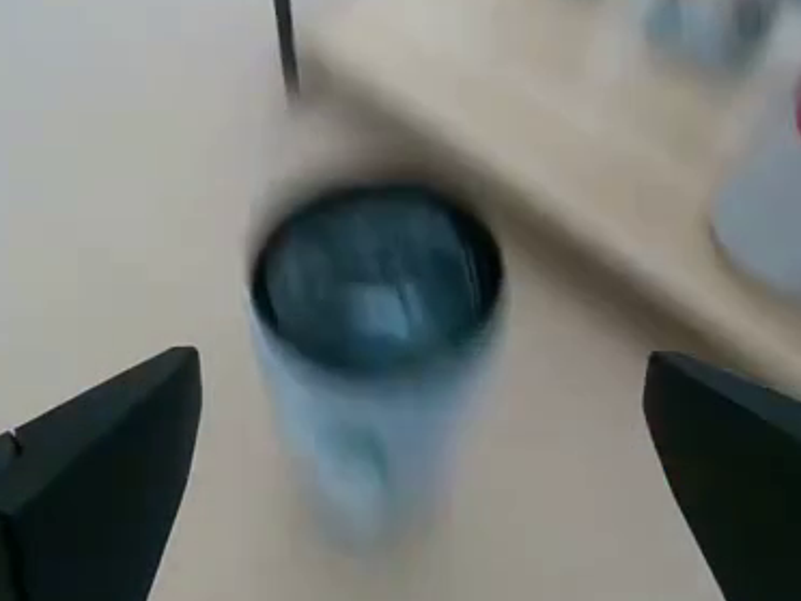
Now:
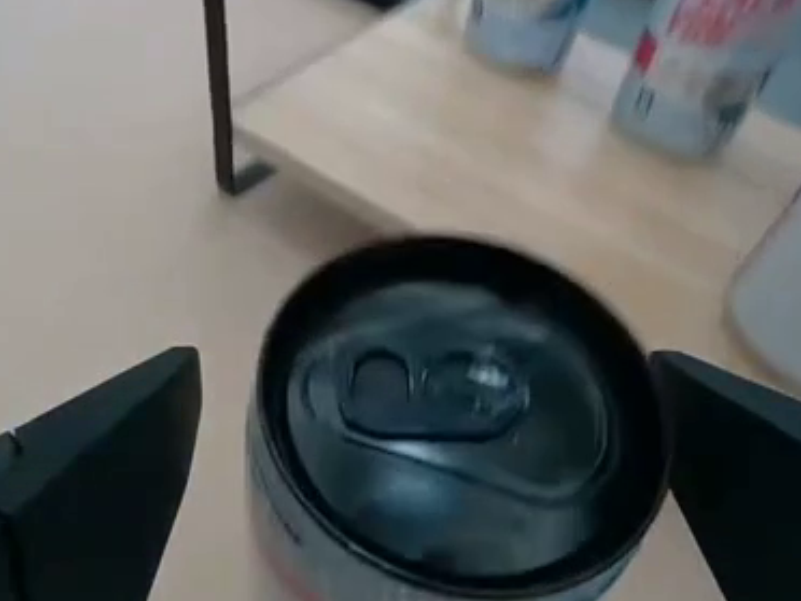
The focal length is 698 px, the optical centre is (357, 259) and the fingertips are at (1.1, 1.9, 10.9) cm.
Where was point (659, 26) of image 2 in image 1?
out of view
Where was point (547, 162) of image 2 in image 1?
[586, 75]
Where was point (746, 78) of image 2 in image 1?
out of view
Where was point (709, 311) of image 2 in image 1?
[694, 214]
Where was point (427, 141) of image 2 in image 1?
[481, 52]
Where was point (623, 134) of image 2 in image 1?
[656, 46]
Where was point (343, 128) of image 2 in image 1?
[402, 41]
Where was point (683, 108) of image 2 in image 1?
[707, 26]
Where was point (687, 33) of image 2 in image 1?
out of view
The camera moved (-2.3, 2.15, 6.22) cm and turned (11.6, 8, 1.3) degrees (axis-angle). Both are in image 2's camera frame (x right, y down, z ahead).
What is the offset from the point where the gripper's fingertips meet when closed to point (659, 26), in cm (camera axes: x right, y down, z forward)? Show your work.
Same point in image 1: out of view, so can't triangulate
Depth by eye ≈ 28.6 cm
Right of the camera = (x - centre x) × depth / focal length = (659 - 357) × 28.6 / 698 = 12.4 cm
Down from the camera = (y - centre y) × depth / focal length = (26 - 259) × 28.6 / 698 = -9.5 cm
From the fingertips = (right, down, depth) - fingertips = (12.4, -9.5, 28.6) - (1.1, 1.9, 10.9) = (11.3, -11.4, 17.7) cm
Between the fingers? no
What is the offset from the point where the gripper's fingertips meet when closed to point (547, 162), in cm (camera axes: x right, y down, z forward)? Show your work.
Same point in image 1: (586, 75)
Lens distortion: small
Without the rotation = (586, 75) rotated by (-11.6, -8, -1.3) degrees = (474, 220)
Parallax in x = 474 - 547 = -73 px
Pixels from centre = 474 - 357 = 117 px
Depth = (focal length × move right - pixels from centre × move ahead) / parallax = (698 × (-2.3) - 117 × 6.22) / (-73) = (-1605.4 - 727.74) / (-73) = -2333.14 / (-73) = 32.0 cm
Right of the camera = (x - centre x) × depth / focal length = (547 - 357) × 32.0 / 698 = 8.7 cm
Down from the camera = (y - centre y) × depth / focal length = (162 - 259) × 32.0 / 698 = -4.4 cm
From the fingertips = (right, down, depth) - fingertips = (8.7, -4.4, 32.0) - (1.1, 1.9, 10.9) = (7.6, -6.3, 21.1) cm
Between the fingers? no
